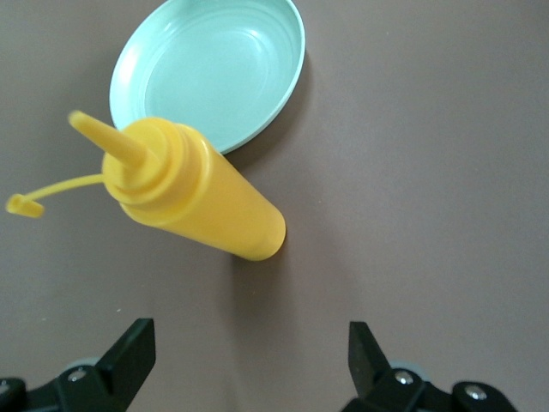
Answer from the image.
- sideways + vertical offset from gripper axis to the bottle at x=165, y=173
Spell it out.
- Left three centimetres / up eight centimetres
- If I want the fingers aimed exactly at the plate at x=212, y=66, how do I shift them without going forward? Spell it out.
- Left five centimetres / up eighteen centimetres
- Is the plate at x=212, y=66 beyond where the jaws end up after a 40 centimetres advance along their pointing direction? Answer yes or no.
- No
